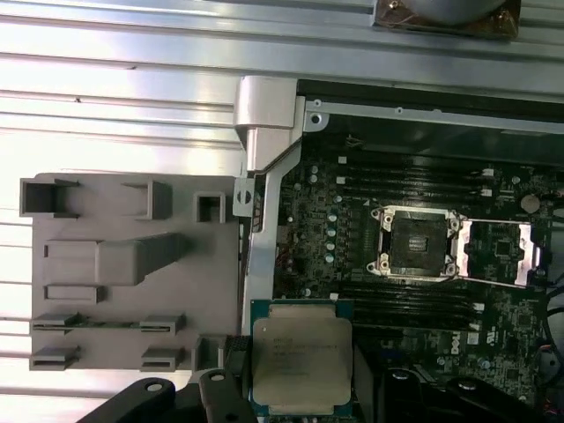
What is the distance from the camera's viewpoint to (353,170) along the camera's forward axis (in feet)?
1.18

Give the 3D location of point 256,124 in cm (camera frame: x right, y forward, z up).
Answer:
(-1.5, 20.9, 5.5)

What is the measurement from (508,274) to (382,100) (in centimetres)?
27.2

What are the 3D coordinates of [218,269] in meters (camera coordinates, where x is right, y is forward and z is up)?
(-0.065, 0.371, -0.056)

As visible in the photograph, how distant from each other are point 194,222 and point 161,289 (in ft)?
0.26

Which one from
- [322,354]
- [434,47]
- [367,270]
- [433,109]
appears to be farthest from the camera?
[434,47]

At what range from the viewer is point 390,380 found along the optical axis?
10.9 cm

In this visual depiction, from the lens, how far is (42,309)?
36.5 centimetres

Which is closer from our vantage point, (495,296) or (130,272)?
(130,272)

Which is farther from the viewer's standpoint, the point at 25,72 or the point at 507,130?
the point at 25,72

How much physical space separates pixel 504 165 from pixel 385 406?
1.156 feet

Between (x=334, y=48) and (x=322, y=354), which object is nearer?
(x=322, y=354)

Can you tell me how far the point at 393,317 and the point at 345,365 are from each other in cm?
23.4

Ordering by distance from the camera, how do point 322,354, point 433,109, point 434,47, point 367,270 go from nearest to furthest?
point 322,354 → point 433,109 → point 367,270 → point 434,47

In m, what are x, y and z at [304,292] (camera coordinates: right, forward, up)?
(0.024, 0.354, -0.077)

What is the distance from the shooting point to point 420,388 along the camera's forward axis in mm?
106

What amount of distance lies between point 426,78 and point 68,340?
0.48m

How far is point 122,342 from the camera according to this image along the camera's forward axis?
369mm

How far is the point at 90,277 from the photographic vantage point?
1.199ft

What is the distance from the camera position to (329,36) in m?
0.38

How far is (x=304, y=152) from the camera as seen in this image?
361mm

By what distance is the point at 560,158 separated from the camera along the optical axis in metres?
0.32

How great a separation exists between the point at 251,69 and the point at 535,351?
42.8 centimetres
